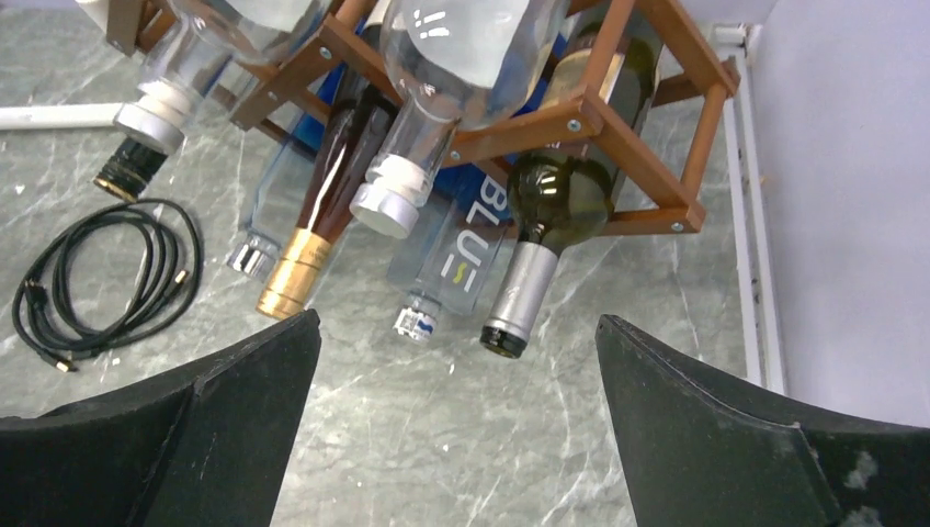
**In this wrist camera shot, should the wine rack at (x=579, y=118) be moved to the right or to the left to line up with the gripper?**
left

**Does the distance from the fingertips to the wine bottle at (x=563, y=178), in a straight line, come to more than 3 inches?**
yep

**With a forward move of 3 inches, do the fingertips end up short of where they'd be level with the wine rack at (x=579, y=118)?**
yep

